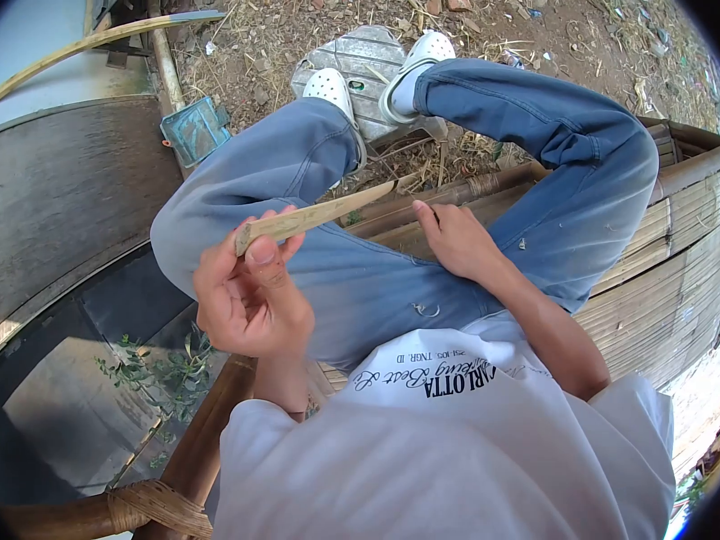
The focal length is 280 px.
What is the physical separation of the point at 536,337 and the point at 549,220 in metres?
0.148

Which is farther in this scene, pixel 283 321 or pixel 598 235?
pixel 598 235

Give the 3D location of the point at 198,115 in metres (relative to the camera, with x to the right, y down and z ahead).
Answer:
(-0.785, -0.758, 1.029)

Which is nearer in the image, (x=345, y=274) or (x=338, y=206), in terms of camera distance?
(x=338, y=206)

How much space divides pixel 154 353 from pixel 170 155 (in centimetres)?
89.4

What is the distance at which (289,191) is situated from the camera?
305mm

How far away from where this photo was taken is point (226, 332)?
0.138 meters

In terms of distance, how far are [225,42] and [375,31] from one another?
952 mm

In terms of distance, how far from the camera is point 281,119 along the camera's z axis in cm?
35.7

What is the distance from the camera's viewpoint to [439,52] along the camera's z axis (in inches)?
16.73

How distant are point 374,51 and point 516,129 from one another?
0.388 m

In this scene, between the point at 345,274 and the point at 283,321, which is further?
the point at 345,274

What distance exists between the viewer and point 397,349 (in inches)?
11.79

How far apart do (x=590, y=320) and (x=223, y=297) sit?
2.132ft

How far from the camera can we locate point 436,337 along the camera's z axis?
0.984 feet

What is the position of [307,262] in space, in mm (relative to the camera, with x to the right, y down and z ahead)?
(-51, -7, 267)

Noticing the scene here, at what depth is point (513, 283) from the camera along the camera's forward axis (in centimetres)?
26.9

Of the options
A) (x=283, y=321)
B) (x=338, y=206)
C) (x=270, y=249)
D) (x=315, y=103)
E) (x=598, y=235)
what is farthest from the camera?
(x=315, y=103)

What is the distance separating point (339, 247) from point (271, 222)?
156mm

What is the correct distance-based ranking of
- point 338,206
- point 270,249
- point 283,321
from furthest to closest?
point 338,206 → point 283,321 → point 270,249

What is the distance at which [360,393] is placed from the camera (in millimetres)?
280

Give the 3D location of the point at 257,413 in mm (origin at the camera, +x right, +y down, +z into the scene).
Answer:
(-111, 159, 261)

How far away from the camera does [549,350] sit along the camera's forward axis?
0.257m
